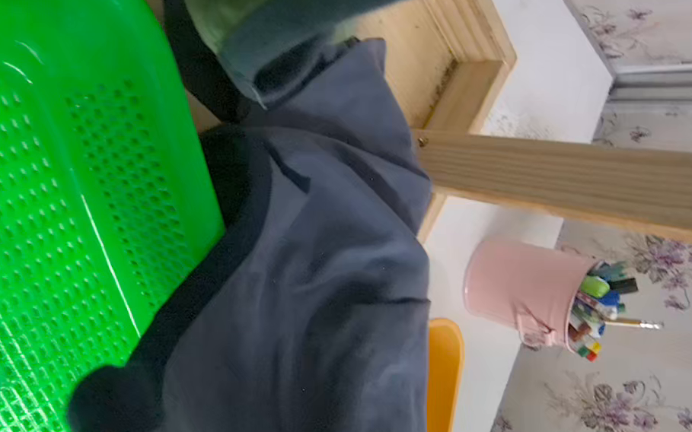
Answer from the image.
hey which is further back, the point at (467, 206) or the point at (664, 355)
point at (664, 355)
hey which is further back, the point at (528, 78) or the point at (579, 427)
point at (579, 427)
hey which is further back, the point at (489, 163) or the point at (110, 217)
point at (489, 163)
